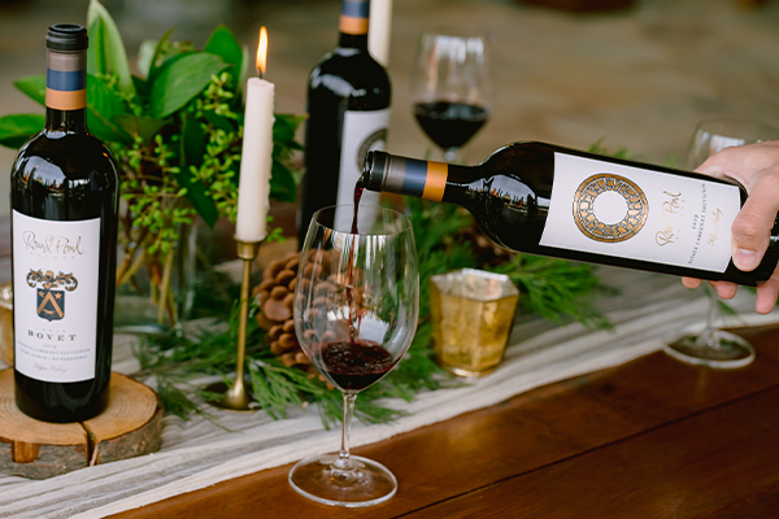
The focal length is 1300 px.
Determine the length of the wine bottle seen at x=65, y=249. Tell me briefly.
About 11.1 inches, I think.

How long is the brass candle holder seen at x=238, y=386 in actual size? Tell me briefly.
close to 5.3 inches

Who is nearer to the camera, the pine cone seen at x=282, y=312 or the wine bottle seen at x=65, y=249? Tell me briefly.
The wine bottle is closest.

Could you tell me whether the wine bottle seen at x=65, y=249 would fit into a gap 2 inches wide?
No.

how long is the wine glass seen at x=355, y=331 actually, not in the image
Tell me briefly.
Best guess, 8.3 inches.

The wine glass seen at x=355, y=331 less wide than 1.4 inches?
No.

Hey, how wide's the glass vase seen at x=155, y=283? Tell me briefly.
2.8 inches, roughly.

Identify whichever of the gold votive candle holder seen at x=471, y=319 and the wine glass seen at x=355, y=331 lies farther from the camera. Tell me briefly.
It would be the gold votive candle holder.

